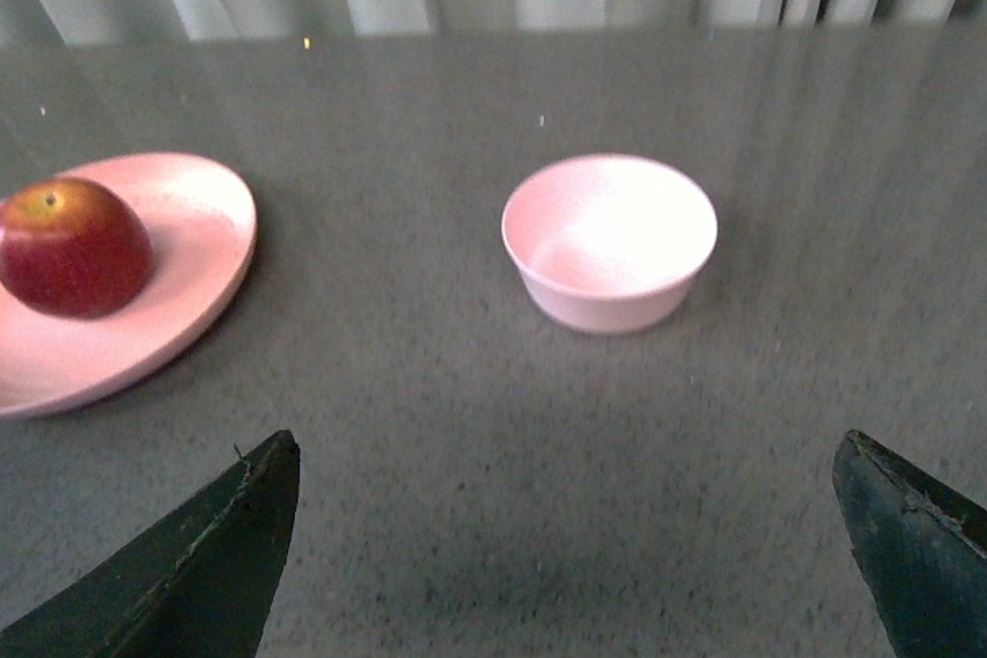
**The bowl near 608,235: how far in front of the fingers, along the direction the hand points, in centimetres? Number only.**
31.2

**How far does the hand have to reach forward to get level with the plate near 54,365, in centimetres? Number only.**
22.8

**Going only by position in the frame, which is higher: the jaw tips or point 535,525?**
The jaw tips.

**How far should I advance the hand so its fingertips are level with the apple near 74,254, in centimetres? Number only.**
25.3

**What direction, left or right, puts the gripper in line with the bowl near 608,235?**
right

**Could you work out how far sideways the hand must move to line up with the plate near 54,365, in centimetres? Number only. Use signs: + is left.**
27.5

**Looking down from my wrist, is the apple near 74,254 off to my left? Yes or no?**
Yes.

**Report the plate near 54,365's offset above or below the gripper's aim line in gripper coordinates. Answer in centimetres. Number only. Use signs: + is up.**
-14.8

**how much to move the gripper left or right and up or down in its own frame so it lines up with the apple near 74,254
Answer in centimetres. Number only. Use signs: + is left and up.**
25.8, -8.9

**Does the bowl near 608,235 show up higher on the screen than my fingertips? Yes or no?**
Yes.

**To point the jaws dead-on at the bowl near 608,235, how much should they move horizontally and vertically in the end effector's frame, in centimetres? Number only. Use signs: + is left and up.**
-5.2, -10.3

